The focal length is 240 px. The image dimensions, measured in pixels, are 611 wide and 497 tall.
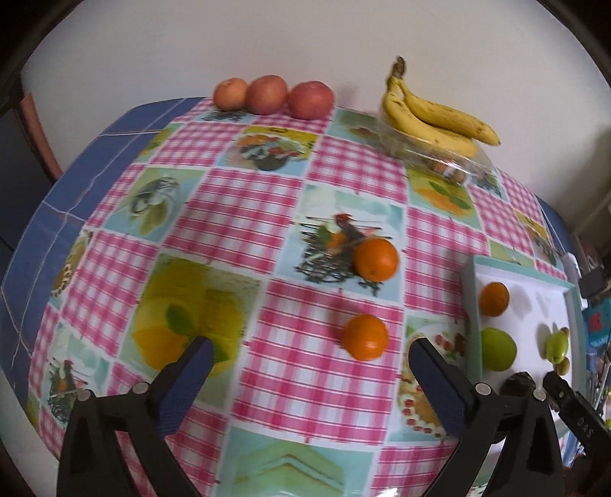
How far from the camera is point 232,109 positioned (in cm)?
35.5

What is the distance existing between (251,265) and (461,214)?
10.70 inches

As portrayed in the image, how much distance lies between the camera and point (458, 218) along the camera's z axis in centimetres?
25.6

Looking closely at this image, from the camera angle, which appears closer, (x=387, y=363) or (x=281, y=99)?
(x=387, y=363)

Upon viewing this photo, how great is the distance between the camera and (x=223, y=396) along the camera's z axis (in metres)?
0.156

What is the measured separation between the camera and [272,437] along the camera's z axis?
14.4cm

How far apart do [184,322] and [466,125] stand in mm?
444

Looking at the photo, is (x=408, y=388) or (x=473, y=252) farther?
(x=473, y=252)

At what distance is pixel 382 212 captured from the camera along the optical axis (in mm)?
250

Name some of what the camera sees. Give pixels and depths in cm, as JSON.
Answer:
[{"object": "tray", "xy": [471, 306], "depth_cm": 18.6}, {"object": "checked tablecloth", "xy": [237, 213], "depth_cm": 23.7}]

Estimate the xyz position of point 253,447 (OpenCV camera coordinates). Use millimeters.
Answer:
(-43, 137, 138)

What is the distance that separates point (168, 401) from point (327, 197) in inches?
9.44

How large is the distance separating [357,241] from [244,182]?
14.8cm

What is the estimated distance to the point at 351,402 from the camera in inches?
6.40

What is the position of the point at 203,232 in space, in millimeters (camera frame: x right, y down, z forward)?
(-110, -37, 224)

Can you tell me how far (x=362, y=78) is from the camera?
32.8cm

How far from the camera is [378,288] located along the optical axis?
21.1cm

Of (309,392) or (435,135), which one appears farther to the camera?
(435,135)
